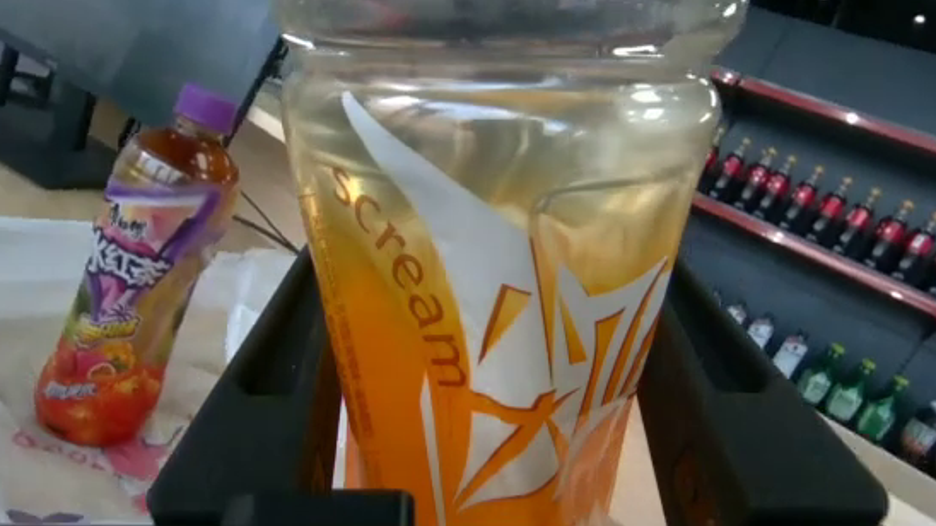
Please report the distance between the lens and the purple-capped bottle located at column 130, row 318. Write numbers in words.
Thirty-two centimetres.
